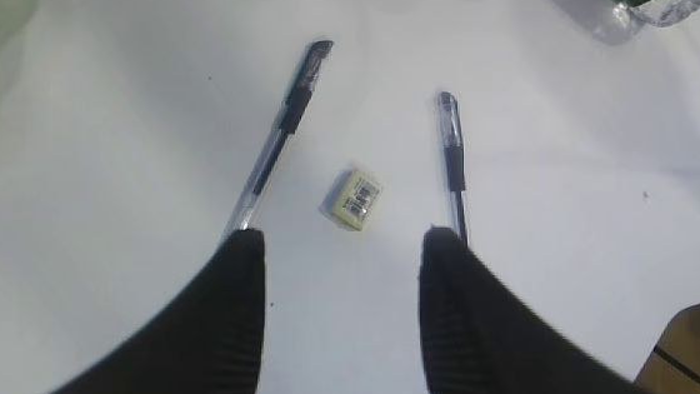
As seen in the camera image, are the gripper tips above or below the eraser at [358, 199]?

The gripper tips appear below the eraser at [358, 199] in the camera image.

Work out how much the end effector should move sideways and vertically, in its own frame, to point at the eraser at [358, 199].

It's 1.1 cm right and 11.1 cm down in the gripper's frame.

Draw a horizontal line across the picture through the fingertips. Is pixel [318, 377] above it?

No.

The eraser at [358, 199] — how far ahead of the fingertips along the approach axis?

Around 22.6 cm to go.

